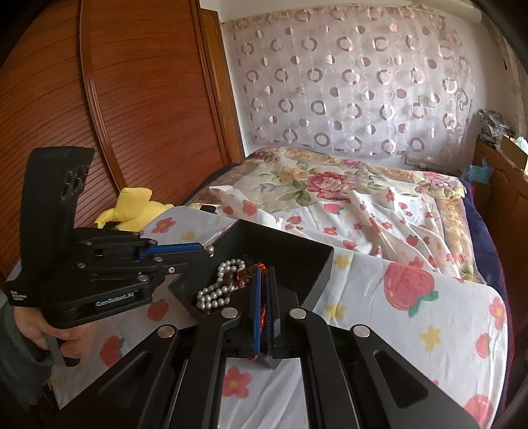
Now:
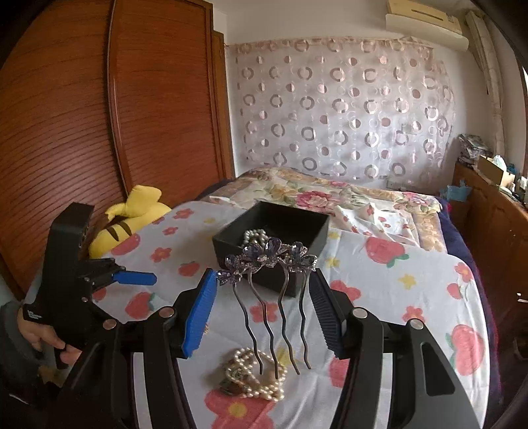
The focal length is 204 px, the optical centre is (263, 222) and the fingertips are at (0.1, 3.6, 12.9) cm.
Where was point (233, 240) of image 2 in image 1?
[203, 279]
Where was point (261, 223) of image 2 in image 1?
[243, 249]
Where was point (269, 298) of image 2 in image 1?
[242, 367]
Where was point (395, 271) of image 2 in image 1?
[418, 322]
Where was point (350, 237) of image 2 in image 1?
[365, 264]
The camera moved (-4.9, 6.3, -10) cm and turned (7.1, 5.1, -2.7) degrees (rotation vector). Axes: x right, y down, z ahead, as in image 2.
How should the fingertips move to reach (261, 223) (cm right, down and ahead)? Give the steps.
Match in image 1: (243, 249)
Lens distortion: small
Corrected for the turn = (243, 249) rotated by (-7.1, -5.1, 2.7) degrees = (222, 274)
Shift in y = 274 - 223 = 51 px
Pixels from centre = 274 - 222 = 52 px
Depth = (focal length * move down - pixels from centre * move ahead) / shift = (204 * 6.3 - 52 * (-10)) / 51 = (1285.2 - (-520)) / 51 = 1805.2 / 51 = 35.4 cm
Right of the camera = (x - centre x) * depth / focal length = (261 - 263) * 35.4 / 204 = -0.3 cm
Down from the camera = (y - centre y) * depth / focal length = (223 - 222) * 35.4 / 204 = 0.2 cm
From the fingertips = (right, down, depth) - fingertips = (-0.3, 0.2, 35.4) - (0.1, 3.6, 12.9) = (-0.4, -3.4, 22.5) cm
Would closing now pinch that exact spot? no
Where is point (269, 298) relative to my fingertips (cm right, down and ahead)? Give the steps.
Match in image 1: (242, 367)
Lens distortion: too large to triangulate
Depth ≈ 24.3 cm
Right of the camera ≈ 0.7 cm
Down from the camera ≈ 9.6 cm
From the fingertips = (right, down, depth) - fingertips = (0.7, 9.6, 24.3) - (0.1, 3.6, 12.9) = (0.6, 6.0, 11.4) cm
Would closing now pinch that exact spot? no
